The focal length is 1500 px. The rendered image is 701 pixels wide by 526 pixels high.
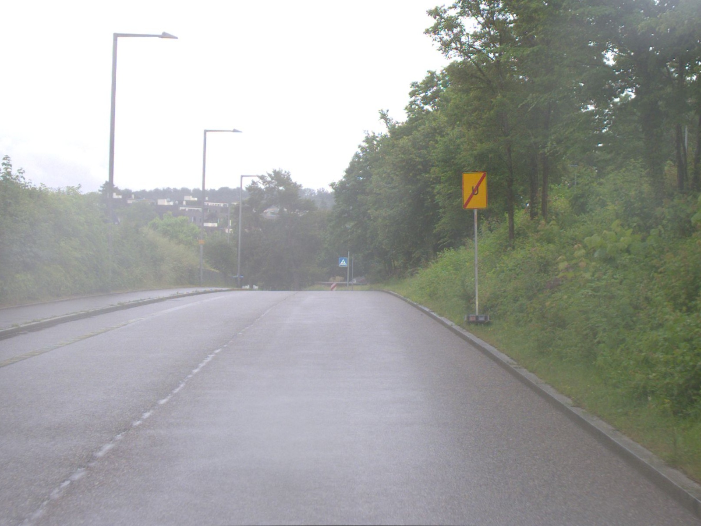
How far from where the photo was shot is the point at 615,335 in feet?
50.7

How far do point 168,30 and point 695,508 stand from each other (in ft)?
132

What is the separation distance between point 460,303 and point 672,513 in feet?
79.1

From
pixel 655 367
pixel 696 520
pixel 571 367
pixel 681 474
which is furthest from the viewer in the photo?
pixel 571 367

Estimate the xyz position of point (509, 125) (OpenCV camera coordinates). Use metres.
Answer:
(3.64, -3.15, 34.47)

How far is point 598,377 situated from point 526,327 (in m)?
8.06

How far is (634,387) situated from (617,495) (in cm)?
437

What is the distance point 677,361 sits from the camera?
1295cm

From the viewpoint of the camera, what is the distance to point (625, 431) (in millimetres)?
11124

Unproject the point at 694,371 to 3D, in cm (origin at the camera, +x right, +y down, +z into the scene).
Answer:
(273, 86, 1194)

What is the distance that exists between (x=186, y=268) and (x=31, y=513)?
58.3m

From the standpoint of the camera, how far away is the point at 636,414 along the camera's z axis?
38.9 ft

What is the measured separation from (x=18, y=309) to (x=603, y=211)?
1222cm

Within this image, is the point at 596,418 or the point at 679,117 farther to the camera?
the point at 679,117

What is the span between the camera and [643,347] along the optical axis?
1515 centimetres

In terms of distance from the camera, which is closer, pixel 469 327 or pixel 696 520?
pixel 696 520

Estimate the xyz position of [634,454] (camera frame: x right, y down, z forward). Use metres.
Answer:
(1.97, 1.31, 10.41)

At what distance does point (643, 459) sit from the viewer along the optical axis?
10183mm

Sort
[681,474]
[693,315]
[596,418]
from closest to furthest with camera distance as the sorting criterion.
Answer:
[681,474] < [596,418] < [693,315]

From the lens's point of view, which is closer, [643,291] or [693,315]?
[693,315]

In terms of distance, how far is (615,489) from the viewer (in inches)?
357

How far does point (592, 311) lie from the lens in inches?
699

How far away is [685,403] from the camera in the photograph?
38.0 ft
